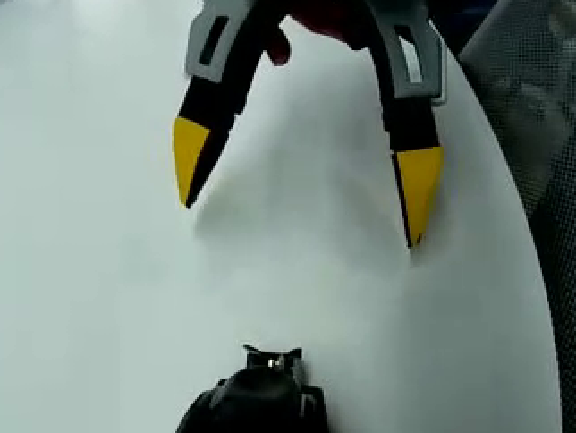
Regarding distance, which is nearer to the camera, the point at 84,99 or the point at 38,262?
the point at 38,262

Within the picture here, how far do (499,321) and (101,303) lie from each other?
22.2cm

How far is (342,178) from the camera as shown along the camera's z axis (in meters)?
0.235

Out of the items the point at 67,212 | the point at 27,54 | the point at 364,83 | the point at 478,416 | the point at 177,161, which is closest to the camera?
the point at 478,416

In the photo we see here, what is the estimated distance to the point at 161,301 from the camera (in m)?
0.190

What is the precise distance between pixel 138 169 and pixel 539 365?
28.1cm

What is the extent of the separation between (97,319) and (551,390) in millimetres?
256

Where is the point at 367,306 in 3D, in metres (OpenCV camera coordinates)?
(0.041, 0.044, 0.185)

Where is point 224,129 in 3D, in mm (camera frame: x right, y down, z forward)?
(-32, -46, 193)

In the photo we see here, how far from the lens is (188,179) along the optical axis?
194 mm

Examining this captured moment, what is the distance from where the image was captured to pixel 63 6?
1.884 ft

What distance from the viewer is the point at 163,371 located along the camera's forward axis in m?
0.167

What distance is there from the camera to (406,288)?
0.623 ft

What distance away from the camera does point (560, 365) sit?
0.177 metres

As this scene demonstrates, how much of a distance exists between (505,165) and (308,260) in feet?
0.543

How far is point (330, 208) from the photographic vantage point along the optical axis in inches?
8.71

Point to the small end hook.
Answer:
[272,356]

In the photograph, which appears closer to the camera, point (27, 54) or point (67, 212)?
point (67, 212)
